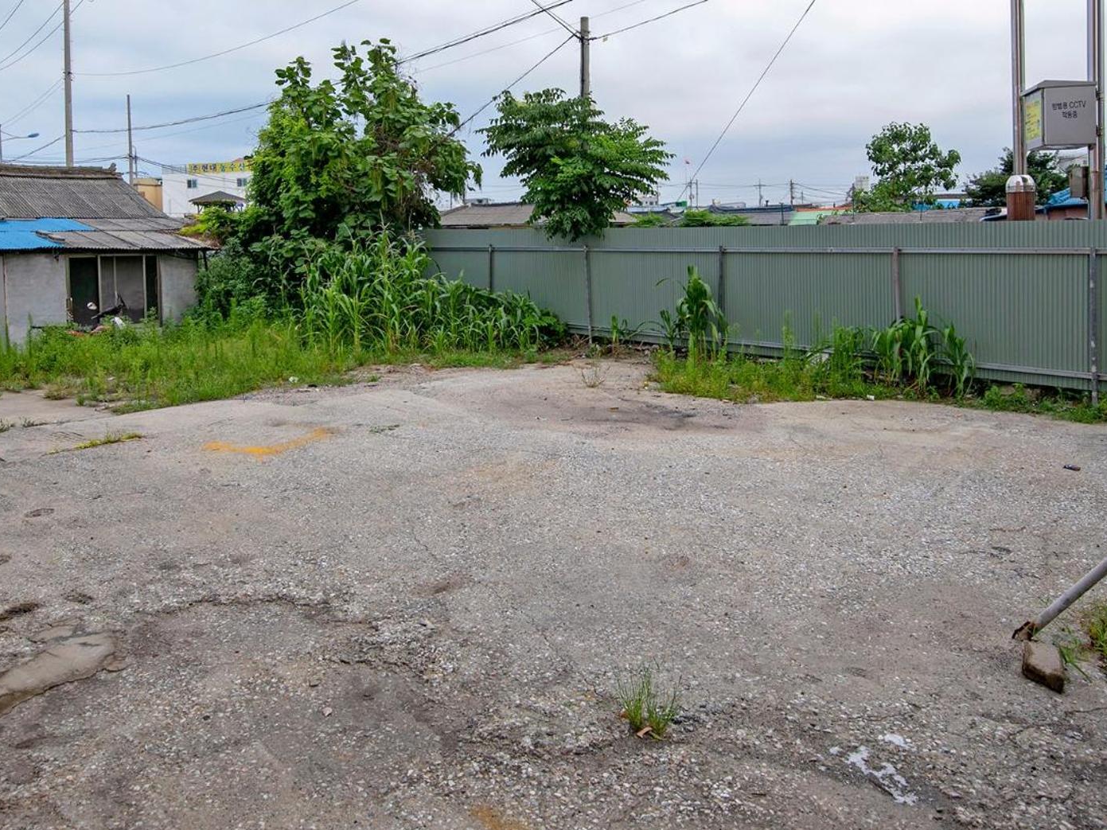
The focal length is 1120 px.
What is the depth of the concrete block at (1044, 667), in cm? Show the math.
Endpoints: (1051, 643), (1051, 690)
Physical size ≈ 19.0 cm
Size in the image = 690 − 643 = 47 px
Depth = focal length × physical size ÷ size in the image = 1120 × 19.0 ÷ 47 = 452.8 cm
